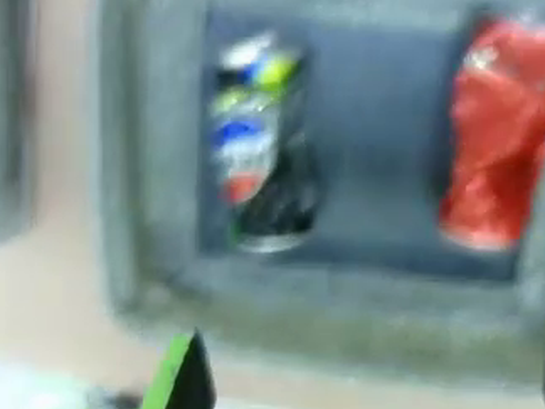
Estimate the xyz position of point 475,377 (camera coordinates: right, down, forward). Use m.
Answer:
(0.111, 0.097, 0.324)

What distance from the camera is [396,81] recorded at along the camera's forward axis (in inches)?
13.51

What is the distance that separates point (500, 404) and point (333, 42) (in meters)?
0.28

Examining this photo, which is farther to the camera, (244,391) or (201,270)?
(244,391)

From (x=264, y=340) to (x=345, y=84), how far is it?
15.6 cm

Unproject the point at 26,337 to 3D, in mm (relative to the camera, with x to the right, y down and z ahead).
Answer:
(-198, 106, 464)

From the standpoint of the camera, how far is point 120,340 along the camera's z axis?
445 millimetres

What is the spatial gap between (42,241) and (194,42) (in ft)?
0.61

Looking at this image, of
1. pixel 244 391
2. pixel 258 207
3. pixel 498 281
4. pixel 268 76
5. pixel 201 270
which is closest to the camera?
pixel 268 76

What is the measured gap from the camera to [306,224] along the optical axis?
346mm

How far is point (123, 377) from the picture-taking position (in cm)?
45.7

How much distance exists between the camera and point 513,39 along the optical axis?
0.28 meters

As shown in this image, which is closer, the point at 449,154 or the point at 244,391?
the point at 449,154

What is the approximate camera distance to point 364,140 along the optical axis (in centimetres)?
35.8

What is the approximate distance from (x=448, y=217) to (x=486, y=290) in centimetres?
7.8

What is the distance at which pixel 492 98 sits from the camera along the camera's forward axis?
29.8 cm

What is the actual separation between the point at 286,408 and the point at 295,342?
3.99 inches

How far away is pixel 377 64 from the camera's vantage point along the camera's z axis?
34.2 cm

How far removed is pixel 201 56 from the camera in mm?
355

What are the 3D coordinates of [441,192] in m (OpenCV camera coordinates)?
(0.100, -0.007, 0.360)

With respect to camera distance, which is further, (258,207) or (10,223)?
(10,223)

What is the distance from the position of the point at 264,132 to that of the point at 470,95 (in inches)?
4.25

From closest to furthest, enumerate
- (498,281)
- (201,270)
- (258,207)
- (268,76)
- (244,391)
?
(268,76) < (258,207) < (498,281) < (201,270) < (244,391)
